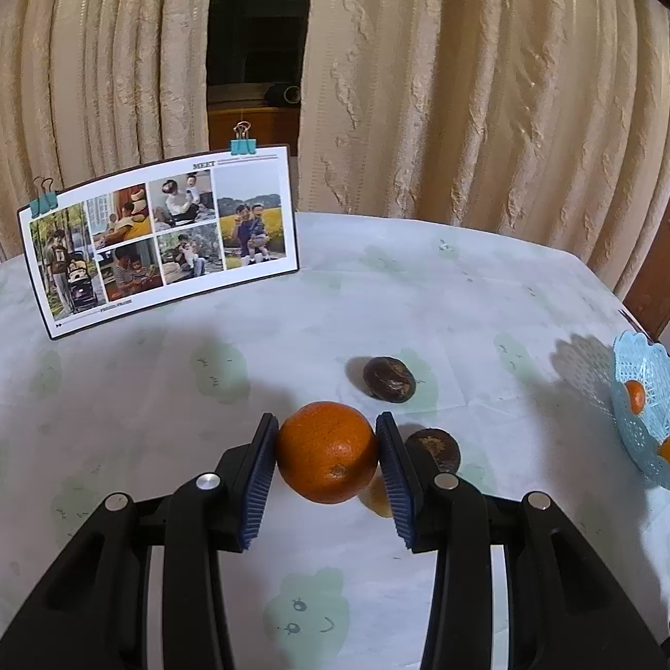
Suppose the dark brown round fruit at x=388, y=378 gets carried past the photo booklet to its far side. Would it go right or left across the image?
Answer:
left
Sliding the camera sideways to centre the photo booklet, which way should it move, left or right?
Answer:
left
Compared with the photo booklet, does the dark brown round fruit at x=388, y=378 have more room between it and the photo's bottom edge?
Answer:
no
